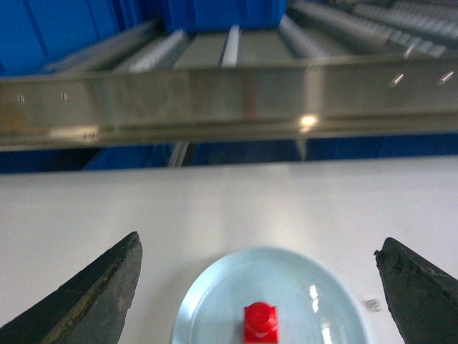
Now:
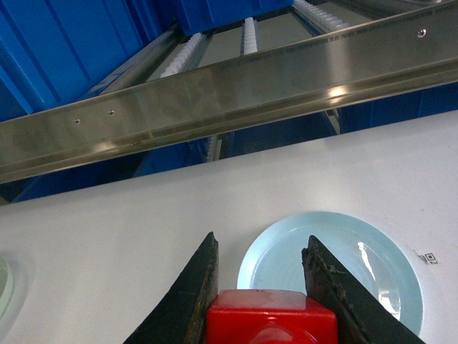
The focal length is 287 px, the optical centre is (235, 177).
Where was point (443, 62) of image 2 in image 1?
[410, 112]
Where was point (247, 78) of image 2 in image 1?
[220, 89]
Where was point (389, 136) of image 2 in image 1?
[351, 172]
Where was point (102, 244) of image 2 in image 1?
[28, 241]
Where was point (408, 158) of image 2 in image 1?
[365, 198]
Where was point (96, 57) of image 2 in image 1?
[60, 32]
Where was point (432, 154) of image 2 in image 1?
[388, 197]
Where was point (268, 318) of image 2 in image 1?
moved
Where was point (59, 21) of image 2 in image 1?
out of view
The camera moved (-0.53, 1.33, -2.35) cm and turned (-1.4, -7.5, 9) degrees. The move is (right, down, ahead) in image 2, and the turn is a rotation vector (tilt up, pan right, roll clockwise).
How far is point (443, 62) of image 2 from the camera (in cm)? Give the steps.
In image 1: (410, 112)
Lens distortion: small
Without the rotation = (410, 112) rotated by (1.4, 7.5, -9) degrees = (453, 66)
Disparity in x = 453 - 443 = 10 px
Pixels from centre = 453 - 235 = 218 px
Depth = (focal length × move right - pixels from centre × move ahead) / disparity = (287 × (-0.53) - 218 × (-2.35)) / 10 = (-152.11 - (-512.3)) / 10 = 360.19 / 10 = 36.0 cm
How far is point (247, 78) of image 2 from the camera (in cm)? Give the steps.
In image 1: (220, 89)
Lens distortion: small
Without the rotation = (220, 89) rotated by (1.4, 7.5, -9) degrees = (243, 82)
Disparity in x = 243 - 247 = -4 px, too small to triangulate
Estimated depth ≈ 37.5 cm
